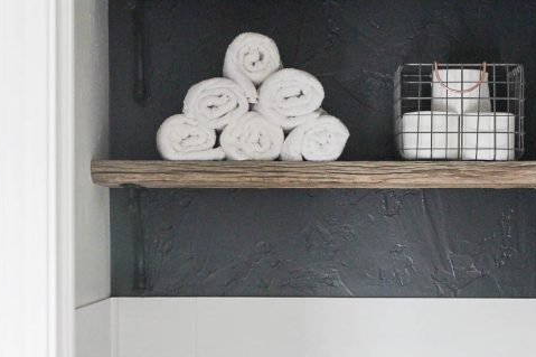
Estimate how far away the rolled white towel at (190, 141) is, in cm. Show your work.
Opposite edges: (156, 148), (221, 148)
Actual size: about 12.7 cm
Size in the image = 221 - 156 = 65 px
Focal length: about 1030 px
Depth = focal length * actual size / size in the image = 1030 * 12.7 / 65 = 201.2 cm
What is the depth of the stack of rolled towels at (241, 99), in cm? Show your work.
Opposite edges: (156, 134), (350, 134)
Actual size: about 37.7 cm
Size in the image = 350 - 156 = 194 px
Depth = focal length * actual size / size in the image = 1030 * 37.7 / 194 = 200.2 cm
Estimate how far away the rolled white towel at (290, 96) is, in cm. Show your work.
Opposite edges: (264, 80), (316, 114)
Actual size: about 12.0 cm
Size in the image = sqrt((316 - 264)^2 + (114 - 80)^2) = 62 px
Depth = focal length * actual size / size in the image = 1030 * 12.0 / 62 = 199.4 cm
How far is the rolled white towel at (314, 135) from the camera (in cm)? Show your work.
Opposite edges: (285, 138), (349, 138)
Actual size: about 12.4 cm
Size in the image = 349 - 285 = 64 px
Depth = focal length * actual size / size in the image = 1030 * 12.4 / 64 = 199.6 cm
